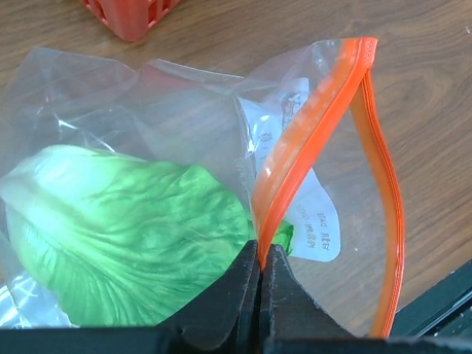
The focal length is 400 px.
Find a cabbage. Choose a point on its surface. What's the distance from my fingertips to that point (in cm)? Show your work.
Where the fingertips would meet: at (265, 250), depth: about 14.8 cm
Cabbage: at (126, 237), depth: about 22.6 cm
Forward = object depth - fingertip depth = 22.6 - 14.8 = 7.8 cm
Right of the fingertips: about -8.3 cm
Down from the fingertips: about 0.5 cm
Distance = sqrt(forward^2 + right^2 + down^2) = sqrt(7.8^2 + (-8.3)^2 + 0.5^2) = 11.4 cm
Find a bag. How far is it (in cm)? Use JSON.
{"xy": [131, 180], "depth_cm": 24.0}
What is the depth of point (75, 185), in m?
0.235
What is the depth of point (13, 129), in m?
0.281
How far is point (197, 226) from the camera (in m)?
0.233
